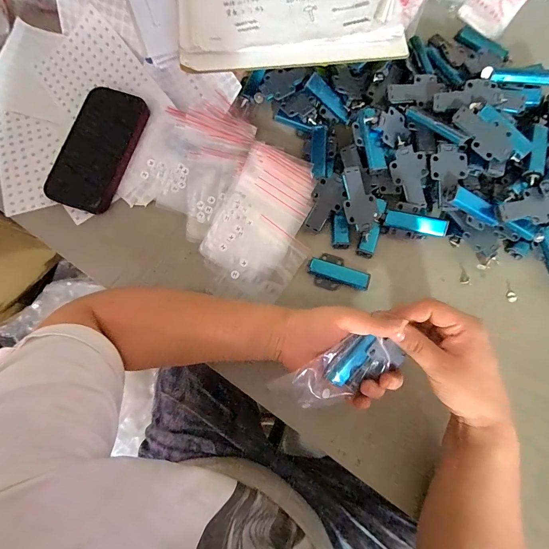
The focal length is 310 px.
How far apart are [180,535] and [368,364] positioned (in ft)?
0.67

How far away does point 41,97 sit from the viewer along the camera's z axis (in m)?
0.42

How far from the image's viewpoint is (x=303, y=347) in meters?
0.30

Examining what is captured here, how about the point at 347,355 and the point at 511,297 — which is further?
the point at 511,297

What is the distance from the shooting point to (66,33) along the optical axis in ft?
1.38

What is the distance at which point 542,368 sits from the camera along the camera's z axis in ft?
1.24

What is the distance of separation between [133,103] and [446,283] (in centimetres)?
47.0

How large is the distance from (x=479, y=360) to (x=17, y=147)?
0.58 m

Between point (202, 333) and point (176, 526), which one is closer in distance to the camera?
point (176, 526)

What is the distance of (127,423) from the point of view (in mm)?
653

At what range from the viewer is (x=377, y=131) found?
0.37 metres

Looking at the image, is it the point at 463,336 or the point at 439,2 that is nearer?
the point at 463,336

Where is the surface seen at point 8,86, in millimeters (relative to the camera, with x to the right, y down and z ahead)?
(-363, -256, 422)

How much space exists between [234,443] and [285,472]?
0.10m

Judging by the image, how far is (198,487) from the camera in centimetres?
26.5

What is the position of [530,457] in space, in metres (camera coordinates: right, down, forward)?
(0.304, 0.217, 0.367)

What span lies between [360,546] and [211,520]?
33.6 cm

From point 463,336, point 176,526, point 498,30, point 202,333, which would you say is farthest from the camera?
point 498,30

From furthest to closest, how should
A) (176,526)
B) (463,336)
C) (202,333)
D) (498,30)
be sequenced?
(498,30) → (202,333) → (463,336) → (176,526)

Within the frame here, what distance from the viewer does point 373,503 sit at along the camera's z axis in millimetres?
484

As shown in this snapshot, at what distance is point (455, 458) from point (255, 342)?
21.7 centimetres

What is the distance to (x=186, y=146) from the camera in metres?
0.41

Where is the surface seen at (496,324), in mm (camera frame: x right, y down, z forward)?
(275, 62, 384)
